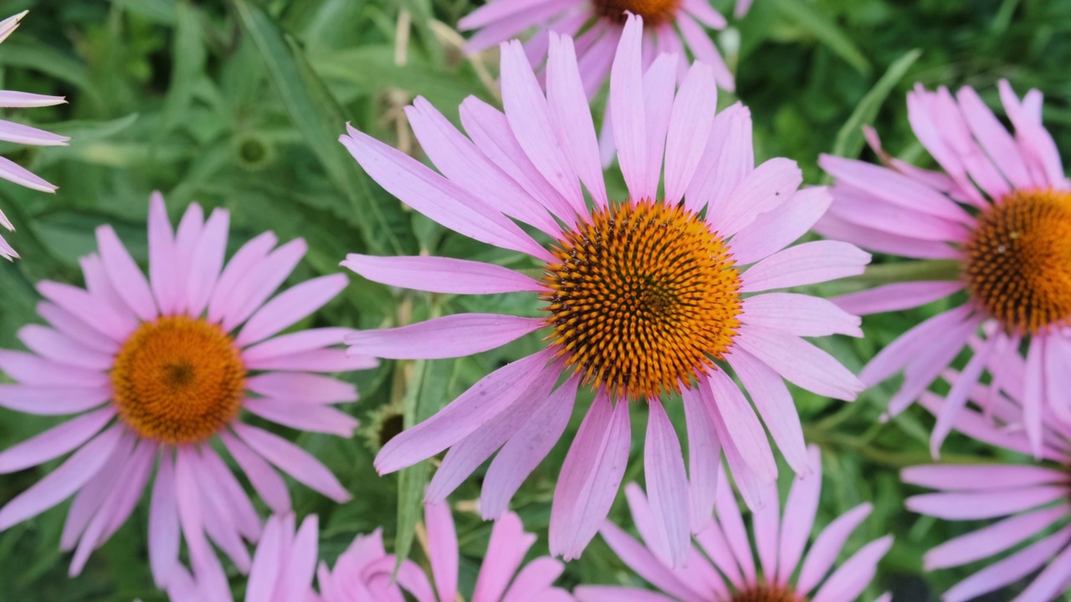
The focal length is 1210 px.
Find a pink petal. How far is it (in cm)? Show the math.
Pixel: (443, 274)
Endpoints: (341, 263), (543, 287)
Span in pixels = sqrt((543 - 341)^2 + (287 - 263)^2) = 203 px
Physical span ≈ 3.4 cm
Depth = focal length * physical span / span in pixels = 1210 * 3.4 / 203 = 20.3 cm
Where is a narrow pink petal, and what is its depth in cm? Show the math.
Pixel: (437, 196)
Endpoints: (339, 138), (550, 260)
Span in pixels = sqrt((550 - 339)^2 + (260 - 138)^2) = 244 px
Physical span ≈ 4.1 cm
Depth = focal length * physical span / span in pixels = 1210 * 4.1 / 244 = 20.3 cm
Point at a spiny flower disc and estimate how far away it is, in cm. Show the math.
Pixel: (643, 299)
Endpoints: (582, 376), (704, 221)
Span in pixels = sqrt((704 - 582)^2 + (376 - 221)^2) = 197 px
Physical span ≈ 3.5 cm
Depth = focal length * physical span / span in pixels = 1210 * 3.5 / 197 = 21.5 cm
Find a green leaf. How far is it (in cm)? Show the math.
Pixel: (872, 106)
Endpoints: (837, 155), (916, 48)
Span in pixels = sqrt((916 - 837)^2 + (155 - 48)^2) = 133 px
Physical span ≈ 3.0 cm
Depth = focal length * physical span / span in pixels = 1210 * 3.0 / 133 = 27.3 cm
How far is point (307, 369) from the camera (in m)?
0.268
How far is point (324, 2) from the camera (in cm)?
33.5
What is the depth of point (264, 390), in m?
0.274
